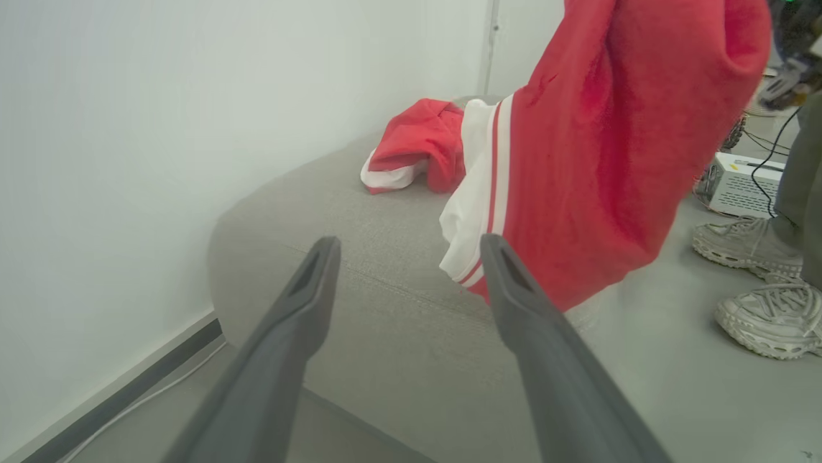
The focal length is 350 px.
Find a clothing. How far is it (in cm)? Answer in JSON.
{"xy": [590, 149], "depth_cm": 19.8}
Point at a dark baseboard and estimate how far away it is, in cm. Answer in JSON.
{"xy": [59, 446], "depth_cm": 48.9}
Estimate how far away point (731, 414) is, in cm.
59.2
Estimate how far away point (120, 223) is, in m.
0.51
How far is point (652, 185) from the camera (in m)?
0.19
